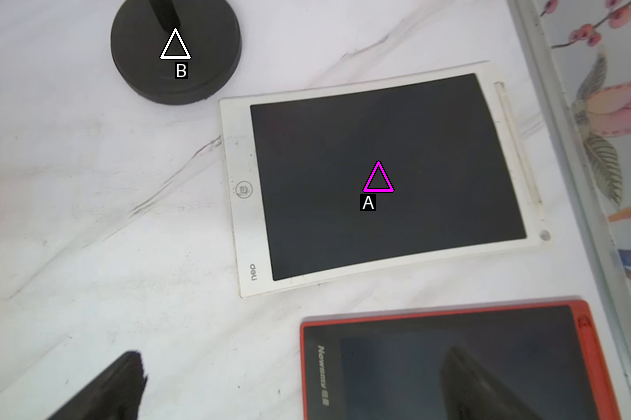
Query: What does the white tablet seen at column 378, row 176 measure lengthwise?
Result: Looks like 26.1 cm.
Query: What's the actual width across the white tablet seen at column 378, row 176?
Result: Best guess: 15.3 cm.
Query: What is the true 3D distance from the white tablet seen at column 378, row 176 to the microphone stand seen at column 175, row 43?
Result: They're about 20.4 cm apart.
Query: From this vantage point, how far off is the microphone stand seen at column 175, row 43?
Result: 25.6 cm or so.
